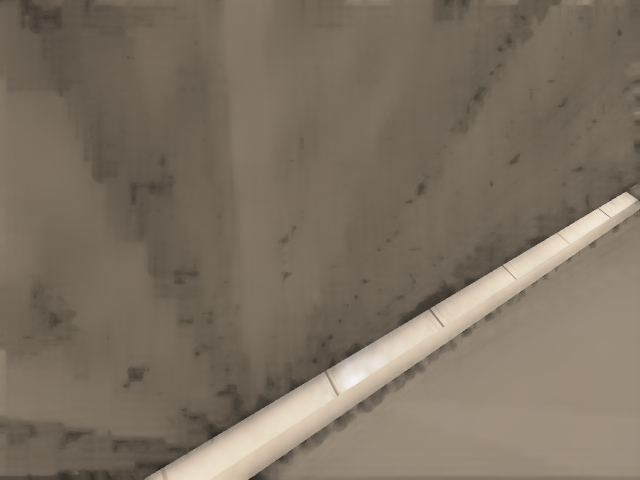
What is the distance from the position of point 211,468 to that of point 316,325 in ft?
1.302

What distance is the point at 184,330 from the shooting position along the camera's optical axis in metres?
0.133

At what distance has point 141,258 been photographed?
8.5cm

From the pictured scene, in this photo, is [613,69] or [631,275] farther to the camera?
[613,69]

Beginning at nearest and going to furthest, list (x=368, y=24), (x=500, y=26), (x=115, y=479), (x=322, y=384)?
(x=368, y=24)
(x=500, y=26)
(x=115, y=479)
(x=322, y=384)

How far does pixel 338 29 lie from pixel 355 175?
51mm

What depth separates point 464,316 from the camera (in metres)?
0.710

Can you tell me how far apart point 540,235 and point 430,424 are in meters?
0.799

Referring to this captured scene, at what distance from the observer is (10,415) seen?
0.113m

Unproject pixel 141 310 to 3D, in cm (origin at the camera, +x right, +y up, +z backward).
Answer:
(-6.4, -2.5, -10.4)

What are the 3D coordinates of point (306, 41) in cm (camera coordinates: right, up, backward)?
(-0.3, 4.1, -6.1)

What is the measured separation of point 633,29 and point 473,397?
0.577 feet

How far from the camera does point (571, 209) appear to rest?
612mm

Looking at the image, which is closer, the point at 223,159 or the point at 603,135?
the point at 223,159

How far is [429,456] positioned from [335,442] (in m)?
0.170

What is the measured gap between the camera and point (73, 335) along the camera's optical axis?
0.314ft

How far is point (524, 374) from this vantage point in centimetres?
8.5

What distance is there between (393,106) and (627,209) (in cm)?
153.9

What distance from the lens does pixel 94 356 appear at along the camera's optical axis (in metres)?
0.112

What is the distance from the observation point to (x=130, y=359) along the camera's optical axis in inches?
5.05

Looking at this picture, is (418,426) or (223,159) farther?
(418,426)

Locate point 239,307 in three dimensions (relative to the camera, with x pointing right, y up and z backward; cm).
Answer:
(-4.0, -3.3, -14.5)

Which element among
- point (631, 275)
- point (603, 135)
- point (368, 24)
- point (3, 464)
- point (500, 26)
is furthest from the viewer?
point (603, 135)
